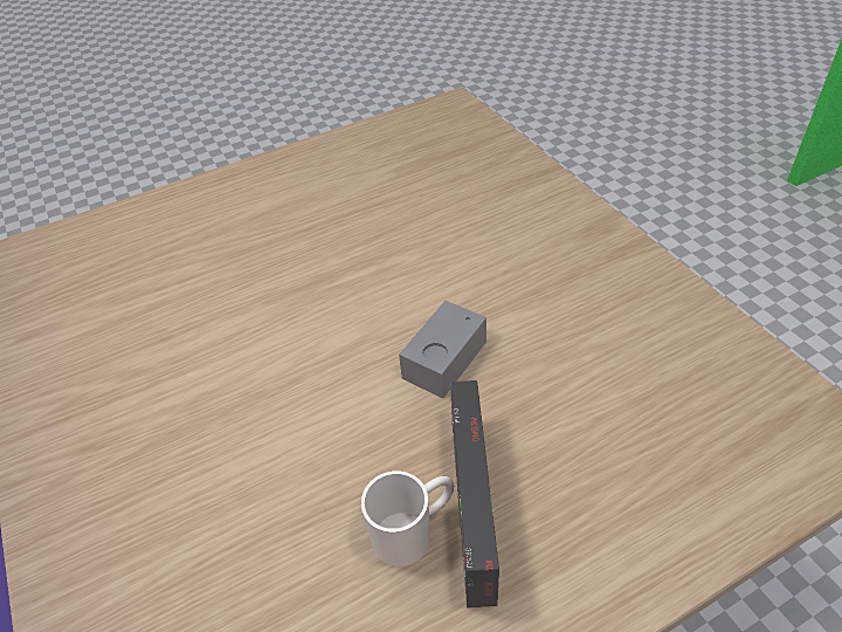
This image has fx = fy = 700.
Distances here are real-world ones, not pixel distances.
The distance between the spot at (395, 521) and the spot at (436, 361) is 213 millimetres.
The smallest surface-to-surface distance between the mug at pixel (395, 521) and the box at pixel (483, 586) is 4 millimetres.
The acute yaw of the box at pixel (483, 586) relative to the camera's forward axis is 1 degree.
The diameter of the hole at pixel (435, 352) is 33 millimetres.
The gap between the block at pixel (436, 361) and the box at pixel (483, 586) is 45 millimetres.
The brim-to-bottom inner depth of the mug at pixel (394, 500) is 83 millimetres.
